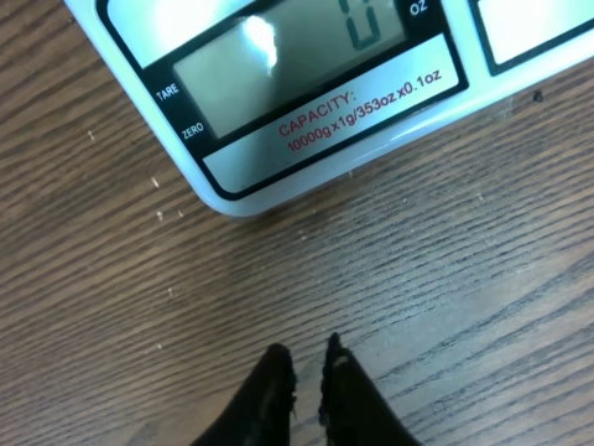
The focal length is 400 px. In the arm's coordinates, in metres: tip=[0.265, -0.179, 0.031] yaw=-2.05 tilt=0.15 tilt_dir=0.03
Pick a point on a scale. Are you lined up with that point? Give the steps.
Scale: at (281, 88)
Going straight down, the gripper lands at: (320, 286)
Error right in the picture ~ -0.009 m
Error up in the picture ~ 0.062 m
Picture right, in the arm's axes = (cos(yaw), sin(yaw)) = (cos(-2.05), sin(-2.05)) = (-0.461, -0.887)
Picture up, in the arm's axes = (-sin(yaw), cos(yaw)) = (0.887, -0.461)
Move = error right * picture right + error up * picture up = -0.009 * (-0.461, -0.887) + 0.062 * (0.887, -0.461) = (0.059, -0.021) m
Goal = tip + move = (0.265, -0.179) + (0.059, -0.021) = (0.324, -0.200) m
Length of the move = sqrt(0.059**2 + (-0.021)**2) = 0.063 m
Lined up (within 0.02 m)? 0.063 >= 0.02, so no
